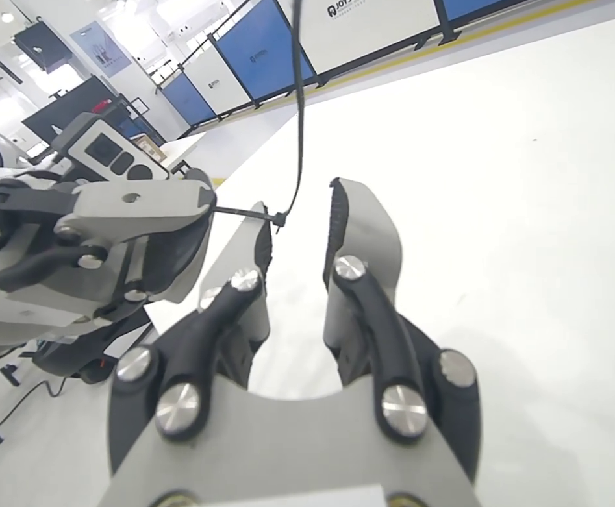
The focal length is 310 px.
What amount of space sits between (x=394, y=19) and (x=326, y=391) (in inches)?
110.85

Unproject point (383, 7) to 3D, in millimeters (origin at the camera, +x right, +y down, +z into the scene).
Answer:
(621, -1975, 2058)

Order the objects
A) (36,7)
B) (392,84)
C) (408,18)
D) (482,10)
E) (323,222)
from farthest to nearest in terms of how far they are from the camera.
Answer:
(36,7)
(408,18)
(482,10)
(392,84)
(323,222)

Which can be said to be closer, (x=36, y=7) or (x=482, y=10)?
(x=482, y=10)

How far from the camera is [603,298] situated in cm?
17.4

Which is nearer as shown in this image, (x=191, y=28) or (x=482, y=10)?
(x=482, y=10)

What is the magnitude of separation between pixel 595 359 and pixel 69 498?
1.851 meters

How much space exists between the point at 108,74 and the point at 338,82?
412.8 centimetres

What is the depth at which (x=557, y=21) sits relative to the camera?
1.401 m

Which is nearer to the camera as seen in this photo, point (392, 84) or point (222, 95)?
point (392, 84)

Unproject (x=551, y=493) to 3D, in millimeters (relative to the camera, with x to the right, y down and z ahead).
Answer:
(106, 102, 146)

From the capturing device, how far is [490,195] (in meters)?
0.256

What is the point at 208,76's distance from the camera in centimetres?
391.2

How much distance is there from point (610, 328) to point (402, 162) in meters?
0.244

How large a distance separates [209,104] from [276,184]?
4907 mm

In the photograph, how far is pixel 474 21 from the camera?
6.056ft

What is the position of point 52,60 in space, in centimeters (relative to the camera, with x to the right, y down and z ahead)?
(-402.1, -306.4, 407.1)

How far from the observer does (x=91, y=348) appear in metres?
1.543

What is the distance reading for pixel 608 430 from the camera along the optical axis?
0.481 ft

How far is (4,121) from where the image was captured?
14.123 ft

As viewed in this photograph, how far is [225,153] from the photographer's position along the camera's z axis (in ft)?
10.528

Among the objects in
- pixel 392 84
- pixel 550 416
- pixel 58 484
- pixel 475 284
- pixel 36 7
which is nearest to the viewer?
pixel 550 416

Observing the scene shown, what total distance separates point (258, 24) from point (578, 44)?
3447mm
